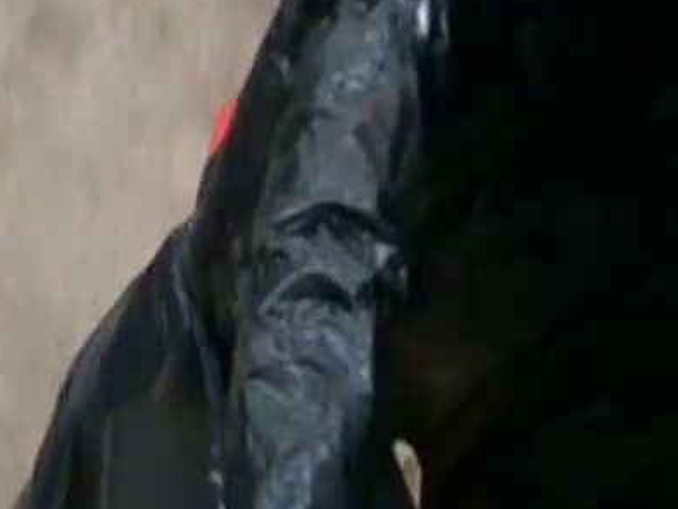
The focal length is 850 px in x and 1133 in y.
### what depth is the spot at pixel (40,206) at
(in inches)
20.8

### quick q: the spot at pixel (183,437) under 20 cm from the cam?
Yes

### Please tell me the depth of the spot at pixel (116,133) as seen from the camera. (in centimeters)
59.0

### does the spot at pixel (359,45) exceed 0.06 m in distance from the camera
Yes

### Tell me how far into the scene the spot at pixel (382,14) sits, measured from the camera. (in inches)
5.2

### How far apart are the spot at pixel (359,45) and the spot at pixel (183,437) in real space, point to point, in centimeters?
5.0

